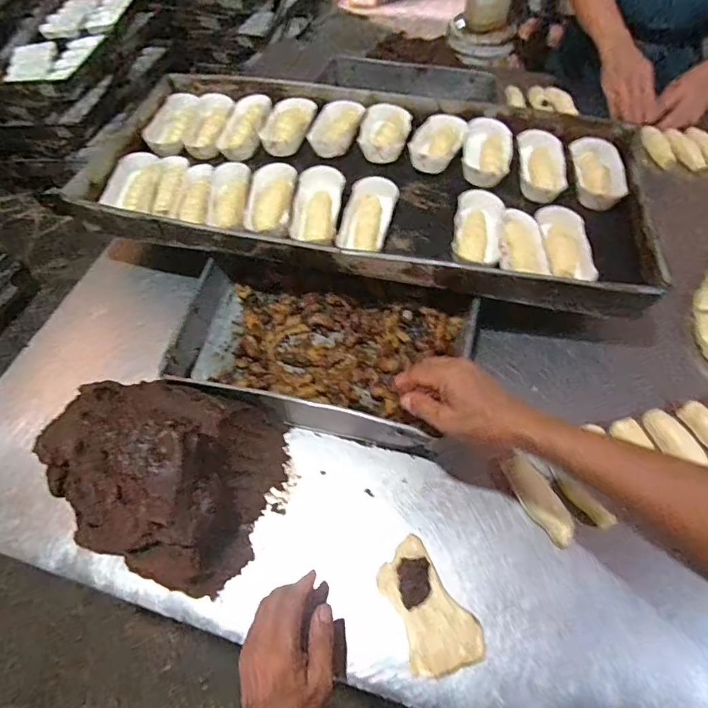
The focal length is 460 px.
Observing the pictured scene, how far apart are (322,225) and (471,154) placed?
304 millimetres

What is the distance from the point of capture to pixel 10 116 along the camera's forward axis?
5.472ft

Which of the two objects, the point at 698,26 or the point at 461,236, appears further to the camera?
the point at 698,26

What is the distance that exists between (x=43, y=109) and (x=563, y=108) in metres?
1.718

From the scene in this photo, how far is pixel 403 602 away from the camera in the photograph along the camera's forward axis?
18.23 inches

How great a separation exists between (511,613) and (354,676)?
169 millimetres

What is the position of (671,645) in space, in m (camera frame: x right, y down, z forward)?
(0.314, 0.288, 0.450)

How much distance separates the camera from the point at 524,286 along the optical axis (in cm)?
58.0

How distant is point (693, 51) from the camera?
1.047 m

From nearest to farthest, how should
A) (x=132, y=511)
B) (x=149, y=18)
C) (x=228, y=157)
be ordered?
(x=132, y=511)
(x=228, y=157)
(x=149, y=18)

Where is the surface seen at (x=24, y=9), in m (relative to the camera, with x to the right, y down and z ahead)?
(-1.381, -1.444, 1.908)

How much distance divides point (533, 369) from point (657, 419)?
15.4cm

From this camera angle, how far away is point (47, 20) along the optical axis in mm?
1902

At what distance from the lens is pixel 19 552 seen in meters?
0.518

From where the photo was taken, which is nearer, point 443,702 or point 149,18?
point 443,702

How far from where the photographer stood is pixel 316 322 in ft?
2.126

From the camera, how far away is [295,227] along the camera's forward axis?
2.100 feet

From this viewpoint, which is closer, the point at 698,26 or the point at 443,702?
the point at 443,702

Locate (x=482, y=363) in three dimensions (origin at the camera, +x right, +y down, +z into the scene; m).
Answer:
(0.180, 0.013, 0.635)

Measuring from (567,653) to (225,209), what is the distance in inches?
26.85

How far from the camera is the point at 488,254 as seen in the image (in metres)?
0.626

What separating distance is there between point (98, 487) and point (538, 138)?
30.90 inches

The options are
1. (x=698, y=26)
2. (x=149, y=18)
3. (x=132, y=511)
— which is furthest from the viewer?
(x=149, y=18)
